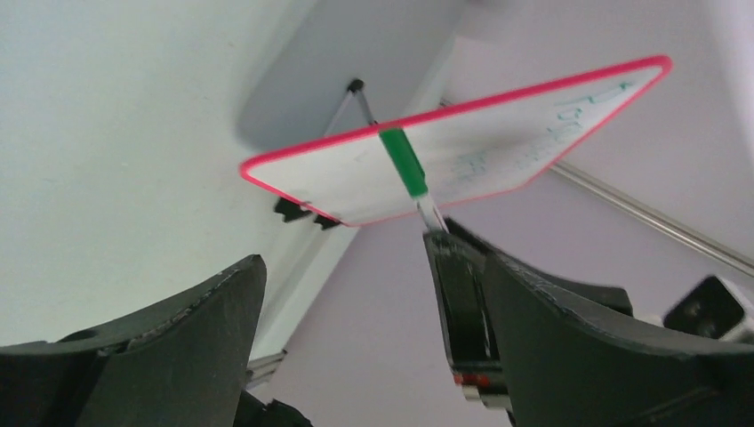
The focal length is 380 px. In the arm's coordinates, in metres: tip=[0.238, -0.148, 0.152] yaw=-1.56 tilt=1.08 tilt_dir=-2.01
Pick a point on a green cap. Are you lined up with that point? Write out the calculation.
Green cap: pixel (394, 138)
Spot straight below the gripper: (101, 101)
Offset right in the image ≈ 0.068 m
Offset up in the image ≈ -0.036 m
Image right, in the arm's axes = (cos(yaw), sin(yaw)) = (cos(-1.56), sin(-1.56)) = (0.011, -1.000)
Image up, in the arm's axes = (-sin(yaw), cos(yaw)) = (1.000, 0.011)
Move = offset right · image right + offset up · image up = 0.068 · (0.011, -1.000) + (-0.036) · (1.000, 0.011) = (-0.035, -0.068) m
New position = tip + move = (0.238, -0.148) + (-0.035, -0.068) = (0.203, -0.216) m
Length of the move = √((-0.035)² + (-0.068)²) = 0.076 m
Lined up (within 0.02 m)? 0.076 ≥ 0.02, so no
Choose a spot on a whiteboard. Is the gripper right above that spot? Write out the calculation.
Whiteboard: pixel (488, 141)
Spot straight below the gripper: (101, 101)
Offset right in the image ≈ 0.158 m
Offset up in the image ≈ -0.143 m
Image right, in the arm's axes = (cos(yaw), sin(yaw)) = (cos(-1.56), sin(-1.56)) = (0.011, -1.000)
Image up, in the arm's axes = (-sin(yaw), cos(yaw)) = (1.000, 0.011)
Move = offset right · image right + offset up · image up = 0.158 · (0.011, -1.000) + (-0.143) · (1.000, 0.011) = (-0.141, -0.160) m
New position = tip + move = (0.238, -0.148) + (-0.141, -0.160) = (0.097, -0.308) m
Length of the move = √((-0.141)² + (-0.160)²) = 0.213 m
Lined up (within 0.02 m)? 0.213 ≥ 0.02, so no
